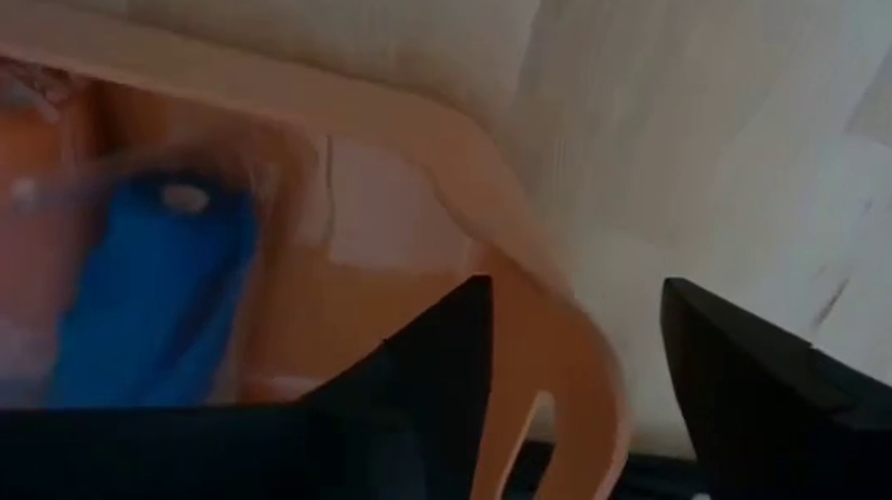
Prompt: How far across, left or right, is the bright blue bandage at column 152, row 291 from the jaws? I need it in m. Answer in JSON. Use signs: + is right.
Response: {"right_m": -0.124}

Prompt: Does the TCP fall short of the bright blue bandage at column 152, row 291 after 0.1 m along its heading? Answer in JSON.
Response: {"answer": false}

